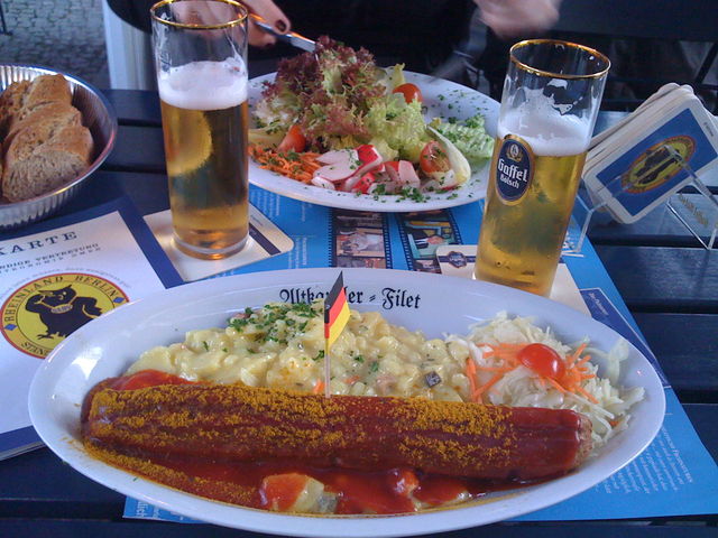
* **proximity winner the tall beer glass located at (537, 160) vs point (282, 213):** The tall beer glass located at (537, 160)
* **camera-to-blue beer coaster located at (248, 254) distance:** 0.693 m
* **Euclidean distance point (202, 367) to the blue beer coaster located at (248, 254):** 0.129 m
* **the currywurst sausage located at (339, 429) depth (from camera):** 0.529 m
* **point (3, 401) range from camera:** 0.562 m
* **point (493, 414) z-depth:** 0.539 m
* **Euclidean the tall beer glass located at (537, 160)–the currywurst sausage located at (339, 429):** 0.205 m
* **camera-to-point (202, 367) distance:** 0.582 m
